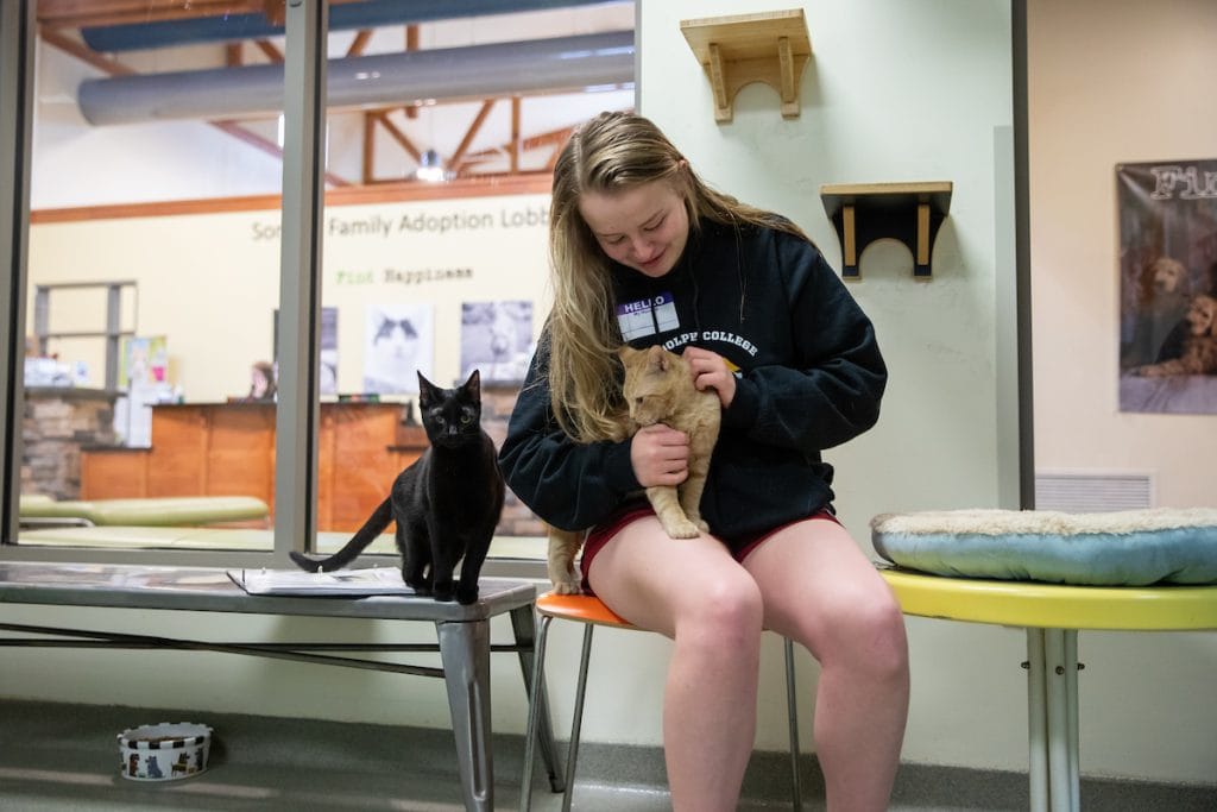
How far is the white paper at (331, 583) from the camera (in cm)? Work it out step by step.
Edges: (234, 583), (403, 581)
True size ≈ 30.6 cm
Size in the image = √((403 − 234)² + (583 − 581)²) = 169 px
Focal length ≈ 970 px
Depth = focal length × true size / size in the image = 970 × 30.6 / 169 = 175.6 cm
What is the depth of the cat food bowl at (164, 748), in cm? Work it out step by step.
Edges: (119, 754), (211, 749)
True size ≈ 19.8 cm
Size in the image = √((211 − 119)² + (754 − 749)²) = 92 px
Depth = focal length × true size / size in the image = 970 × 19.8 / 92 = 208.8 cm
